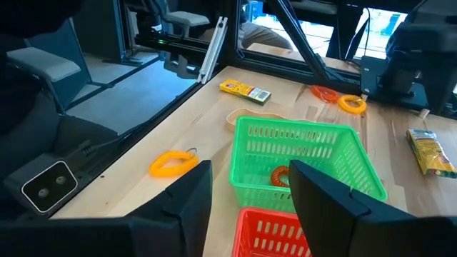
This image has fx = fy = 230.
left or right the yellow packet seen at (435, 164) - right
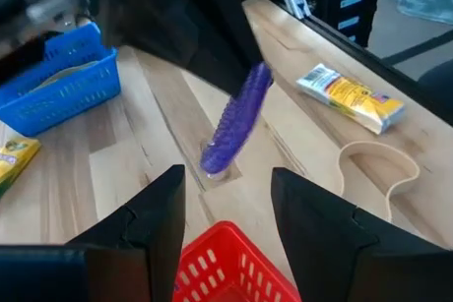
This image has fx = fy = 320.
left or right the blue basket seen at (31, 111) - left
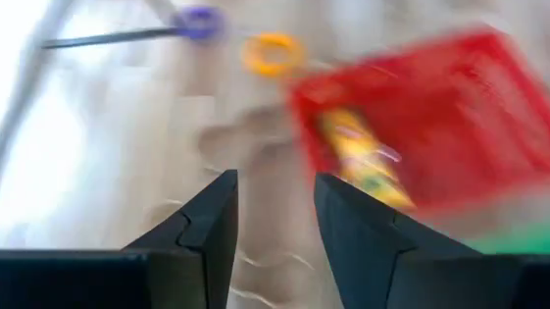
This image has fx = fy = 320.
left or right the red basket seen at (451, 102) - right
